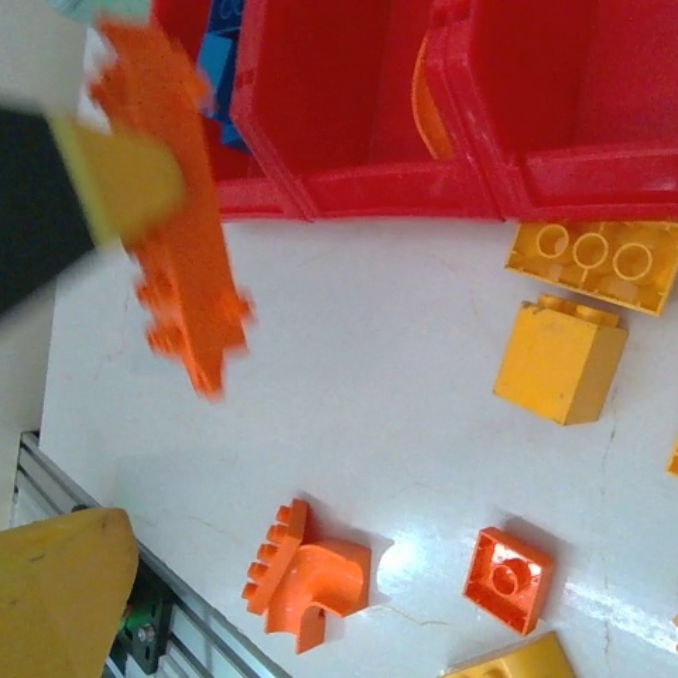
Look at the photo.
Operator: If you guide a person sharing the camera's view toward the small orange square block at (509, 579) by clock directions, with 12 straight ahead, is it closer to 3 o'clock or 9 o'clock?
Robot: 3 o'clock.
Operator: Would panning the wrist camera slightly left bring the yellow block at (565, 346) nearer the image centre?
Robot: No.
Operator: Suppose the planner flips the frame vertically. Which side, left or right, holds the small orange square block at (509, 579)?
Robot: Right.
